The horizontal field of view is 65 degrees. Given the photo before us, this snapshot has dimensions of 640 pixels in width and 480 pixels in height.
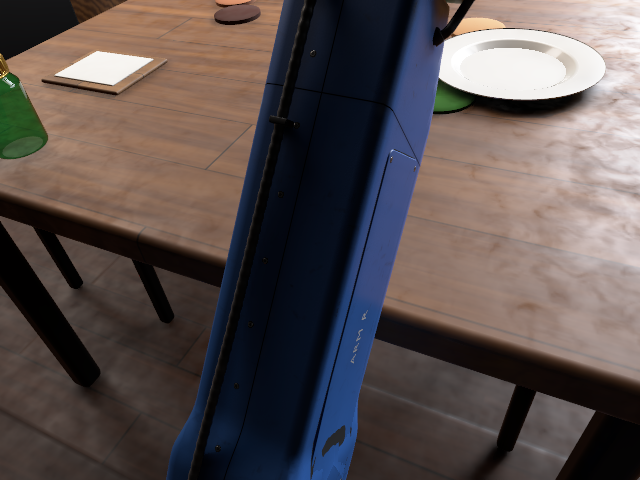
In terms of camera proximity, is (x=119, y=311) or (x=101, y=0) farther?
(x=101, y=0)

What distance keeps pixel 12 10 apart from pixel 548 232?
50.98 inches

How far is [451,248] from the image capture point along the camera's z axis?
1.683 feet

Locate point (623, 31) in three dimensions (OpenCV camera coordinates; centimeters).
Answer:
(52.6, -36.1, 86.7)

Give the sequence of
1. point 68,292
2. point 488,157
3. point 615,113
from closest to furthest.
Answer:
point 488,157 < point 615,113 < point 68,292

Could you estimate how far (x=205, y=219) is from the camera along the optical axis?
0.58 m

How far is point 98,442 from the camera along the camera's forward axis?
118.7 centimetres

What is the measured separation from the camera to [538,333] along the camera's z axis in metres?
0.43

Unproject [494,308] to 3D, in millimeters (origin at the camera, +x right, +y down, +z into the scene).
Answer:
(158, 62, 453)

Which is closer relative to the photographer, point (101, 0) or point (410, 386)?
point (410, 386)

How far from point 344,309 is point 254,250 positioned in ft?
0.21

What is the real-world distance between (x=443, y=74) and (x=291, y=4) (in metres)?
0.53

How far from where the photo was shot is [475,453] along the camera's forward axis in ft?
3.61

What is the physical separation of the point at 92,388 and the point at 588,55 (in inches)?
51.83

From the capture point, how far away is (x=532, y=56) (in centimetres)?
81.2

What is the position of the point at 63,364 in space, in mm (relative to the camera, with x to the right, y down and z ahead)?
(-629, 305, 1226)

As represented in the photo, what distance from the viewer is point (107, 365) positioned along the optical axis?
1.35 m

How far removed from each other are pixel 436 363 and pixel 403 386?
109 mm

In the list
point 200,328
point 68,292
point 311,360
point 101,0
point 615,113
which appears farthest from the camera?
point 101,0

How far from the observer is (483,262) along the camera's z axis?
0.49 meters

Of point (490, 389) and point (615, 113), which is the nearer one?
point (615, 113)

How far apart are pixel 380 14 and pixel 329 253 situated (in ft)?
0.43

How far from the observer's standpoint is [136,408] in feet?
4.09
